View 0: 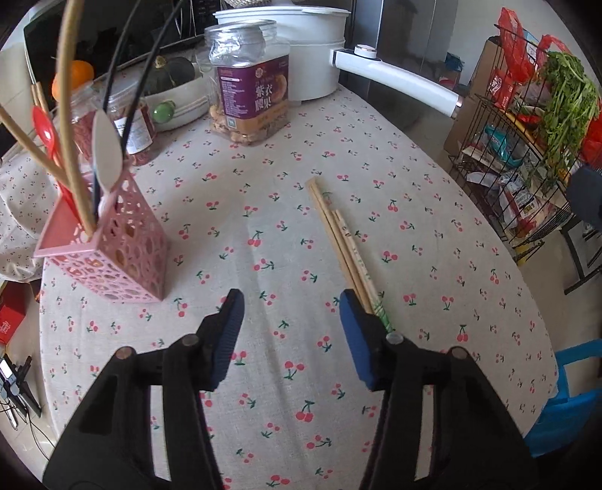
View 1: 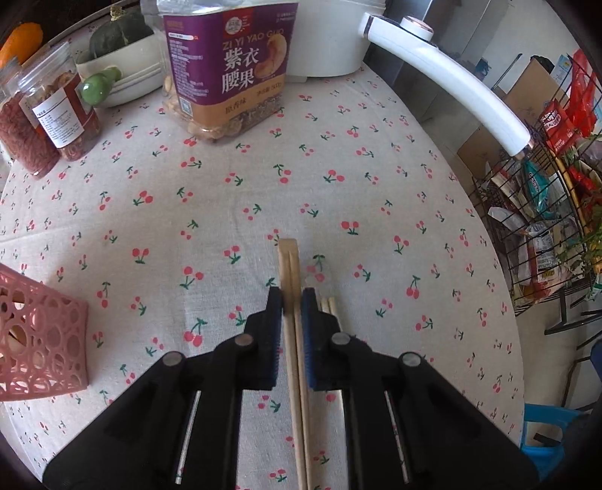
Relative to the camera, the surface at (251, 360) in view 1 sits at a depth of 0.073 m.
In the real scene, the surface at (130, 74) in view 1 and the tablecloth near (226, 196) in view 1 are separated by 0.175 m, point to point.
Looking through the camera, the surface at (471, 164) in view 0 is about 0.403 m away.
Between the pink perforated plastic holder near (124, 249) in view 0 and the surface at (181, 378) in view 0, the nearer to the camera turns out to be the surface at (181, 378) in view 0.
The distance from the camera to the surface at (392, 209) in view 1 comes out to 0.175 m.
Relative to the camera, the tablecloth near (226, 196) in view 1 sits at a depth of 0.159 m.
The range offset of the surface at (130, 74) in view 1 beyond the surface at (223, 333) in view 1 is 0.020 m.
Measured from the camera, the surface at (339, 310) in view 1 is 0.138 m away.
